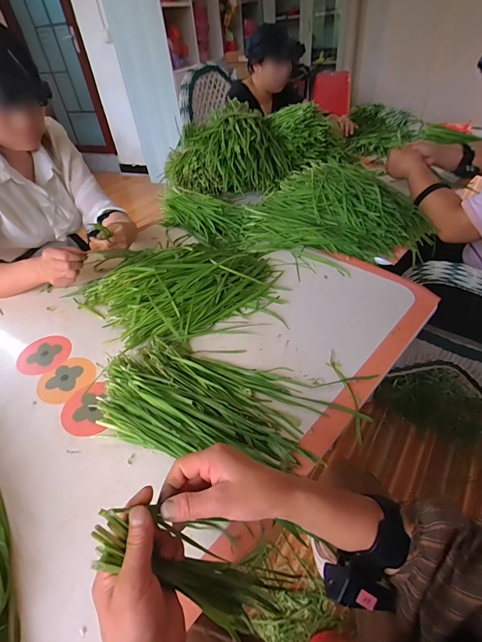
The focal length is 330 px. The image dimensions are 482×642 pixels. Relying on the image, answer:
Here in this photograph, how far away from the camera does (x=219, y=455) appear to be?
1.033 ft

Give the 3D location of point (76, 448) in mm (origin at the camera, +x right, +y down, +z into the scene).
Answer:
(-234, 181, 476)

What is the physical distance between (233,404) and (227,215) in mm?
553

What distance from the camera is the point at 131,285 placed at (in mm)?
651

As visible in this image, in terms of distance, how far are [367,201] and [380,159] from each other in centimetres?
52.0

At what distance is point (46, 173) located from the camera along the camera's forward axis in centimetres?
87.6

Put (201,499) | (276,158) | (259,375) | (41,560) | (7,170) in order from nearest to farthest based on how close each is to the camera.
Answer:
(201,499), (41,560), (259,375), (7,170), (276,158)

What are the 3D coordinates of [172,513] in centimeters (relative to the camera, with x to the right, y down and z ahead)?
(-6.0, 16.9, 29.4)

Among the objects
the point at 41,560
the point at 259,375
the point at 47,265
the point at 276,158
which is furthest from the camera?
the point at 276,158

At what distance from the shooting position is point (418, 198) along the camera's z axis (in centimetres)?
88.6

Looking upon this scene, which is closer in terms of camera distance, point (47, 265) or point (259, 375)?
point (259, 375)

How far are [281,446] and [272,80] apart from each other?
150.1cm

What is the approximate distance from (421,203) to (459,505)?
36.34 inches

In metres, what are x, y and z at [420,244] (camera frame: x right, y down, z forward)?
(0.445, -0.189, 0.829)

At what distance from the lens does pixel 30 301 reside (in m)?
0.751

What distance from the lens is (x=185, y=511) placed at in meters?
0.292

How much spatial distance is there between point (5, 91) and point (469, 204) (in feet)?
3.251

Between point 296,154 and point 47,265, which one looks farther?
point 296,154

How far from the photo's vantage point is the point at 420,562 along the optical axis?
1.033 feet

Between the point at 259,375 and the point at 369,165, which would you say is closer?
the point at 259,375

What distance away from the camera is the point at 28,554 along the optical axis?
1.255 feet

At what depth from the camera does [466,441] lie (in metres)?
1.178

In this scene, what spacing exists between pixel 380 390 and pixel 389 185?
29.88 inches
